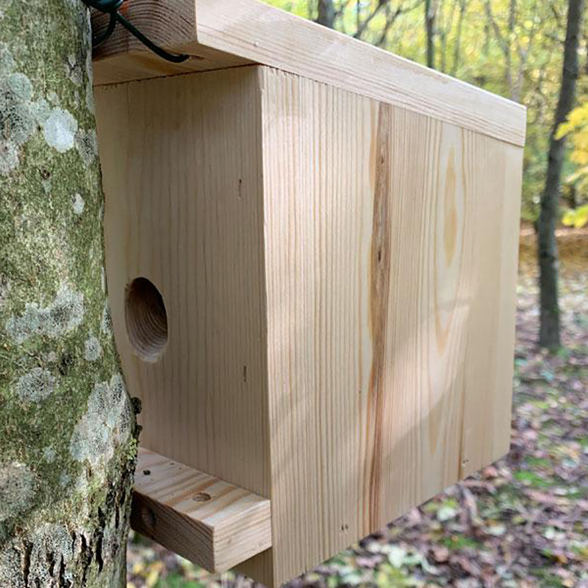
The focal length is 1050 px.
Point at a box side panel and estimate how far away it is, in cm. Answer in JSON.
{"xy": [379, 311], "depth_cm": 44.7}
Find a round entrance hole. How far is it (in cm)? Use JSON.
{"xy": [146, 319], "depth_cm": 46.9}
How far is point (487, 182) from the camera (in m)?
0.502
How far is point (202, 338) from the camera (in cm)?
42.1
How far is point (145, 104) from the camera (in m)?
0.425
